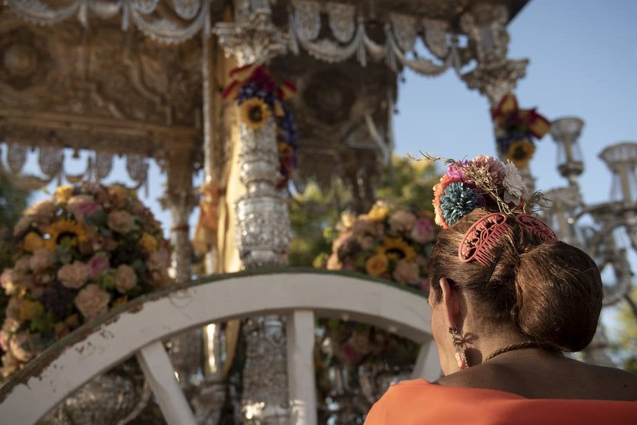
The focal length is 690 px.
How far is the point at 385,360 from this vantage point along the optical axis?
5.93 meters

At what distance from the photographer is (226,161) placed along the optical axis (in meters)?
7.91

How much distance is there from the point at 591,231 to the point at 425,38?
3.01 metres

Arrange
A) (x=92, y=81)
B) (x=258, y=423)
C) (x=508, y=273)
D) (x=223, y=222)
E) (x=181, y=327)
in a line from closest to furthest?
(x=508, y=273)
(x=181, y=327)
(x=258, y=423)
(x=223, y=222)
(x=92, y=81)

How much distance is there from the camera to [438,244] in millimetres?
1965

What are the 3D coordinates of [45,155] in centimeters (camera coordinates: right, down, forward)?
(-381, -79, 973)

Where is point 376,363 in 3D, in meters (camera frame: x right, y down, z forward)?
(0.50, 1.29, 5.94)

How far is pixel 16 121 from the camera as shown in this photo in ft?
30.6

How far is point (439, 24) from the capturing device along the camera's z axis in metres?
8.47

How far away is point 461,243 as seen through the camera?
186 centimetres

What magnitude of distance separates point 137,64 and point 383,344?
5.38 metres

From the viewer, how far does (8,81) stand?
350 inches

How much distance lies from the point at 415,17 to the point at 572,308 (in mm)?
7282

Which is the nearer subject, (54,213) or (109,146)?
(54,213)

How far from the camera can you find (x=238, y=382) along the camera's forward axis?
6288 mm

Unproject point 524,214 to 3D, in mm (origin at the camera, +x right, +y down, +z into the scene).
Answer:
(571, 6, 1918)

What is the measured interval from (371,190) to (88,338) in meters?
7.55

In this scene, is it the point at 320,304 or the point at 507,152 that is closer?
the point at 320,304

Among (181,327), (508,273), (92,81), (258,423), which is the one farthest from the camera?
(92,81)

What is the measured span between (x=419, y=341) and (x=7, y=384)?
2.16m

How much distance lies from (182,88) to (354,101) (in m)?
2.46

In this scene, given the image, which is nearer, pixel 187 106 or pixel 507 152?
pixel 507 152

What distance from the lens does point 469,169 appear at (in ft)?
7.19
